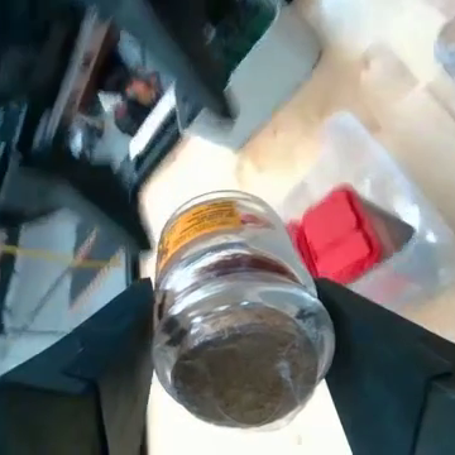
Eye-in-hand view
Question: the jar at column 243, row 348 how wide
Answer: 4 centimeters

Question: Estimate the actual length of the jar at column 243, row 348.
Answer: 6 centimeters

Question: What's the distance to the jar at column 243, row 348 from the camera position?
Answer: 8 centimeters

